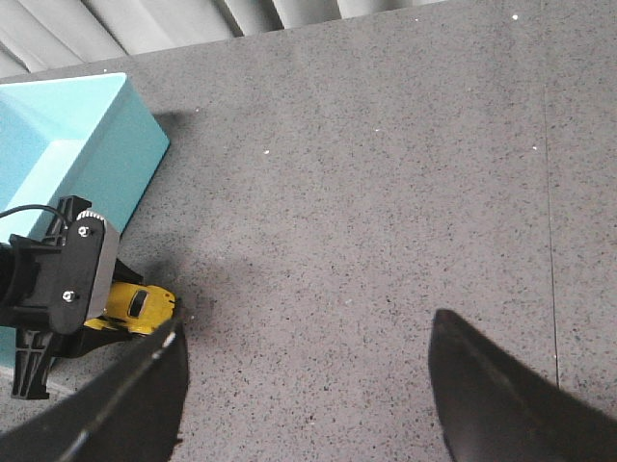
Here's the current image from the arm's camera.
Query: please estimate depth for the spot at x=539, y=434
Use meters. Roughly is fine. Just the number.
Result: 0.07
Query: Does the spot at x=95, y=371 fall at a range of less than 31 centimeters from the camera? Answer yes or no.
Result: no
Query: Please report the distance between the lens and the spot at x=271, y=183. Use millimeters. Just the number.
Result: 504
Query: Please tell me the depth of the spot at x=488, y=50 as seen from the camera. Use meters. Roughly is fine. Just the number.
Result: 0.50
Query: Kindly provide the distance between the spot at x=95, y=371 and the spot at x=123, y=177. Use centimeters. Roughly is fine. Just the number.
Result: 20
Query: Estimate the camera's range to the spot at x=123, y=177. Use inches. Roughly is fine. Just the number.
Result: 21
